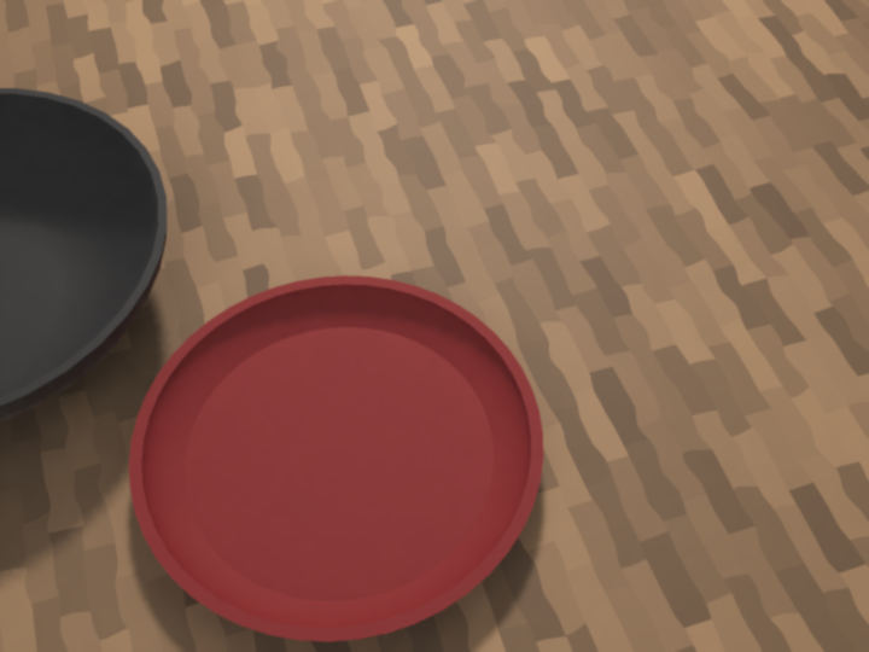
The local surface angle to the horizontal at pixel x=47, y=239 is 1°.
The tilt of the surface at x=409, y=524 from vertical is 90°.
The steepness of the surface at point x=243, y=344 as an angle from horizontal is 31°.
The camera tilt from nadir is 35°.
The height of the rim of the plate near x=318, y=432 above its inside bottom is 1.0 cm.
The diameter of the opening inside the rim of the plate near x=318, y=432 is 12.5 cm.
